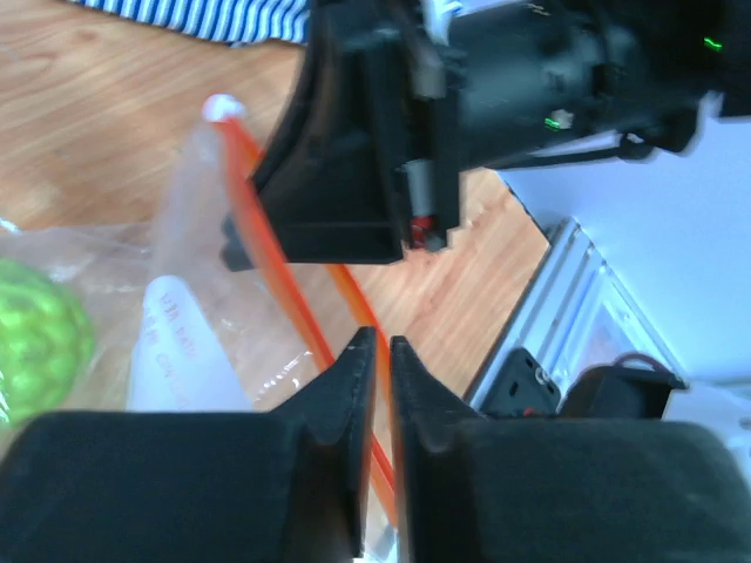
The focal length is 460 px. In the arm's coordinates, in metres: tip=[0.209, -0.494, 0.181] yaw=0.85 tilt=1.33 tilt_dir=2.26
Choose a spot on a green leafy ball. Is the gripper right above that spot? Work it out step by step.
Green leafy ball: at (48, 340)
Spot straight below the gripper: (235, 404)
Gap right in the picture ≈ -0.098 m
Gap up in the picture ≈ 0.011 m
Picture right, in the arm's axes = (cos(yaw), sin(yaw)) = (cos(0.85), sin(0.85)) = (0.660, 0.751)
Picture up, in the arm's axes = (-sin(yaw), cos(yaw)) = (-0.751, 0.660)
Move = gap right × picture right + gap up × picture up = -0.098 × (0.660, 0.751) + 0.011 × (-0.751, 0.660) = (-0.073, -0.066) m
Goal = tip + move = (0.209, -0.494) + (-0.073, -0.066) = (0.136, -0.560) m
Length of the move = √((-0.073)² + (-0.066)²) = 0.098 m
Lined up (within 0.02 m)? 0.098 ≥ 0.02, so no
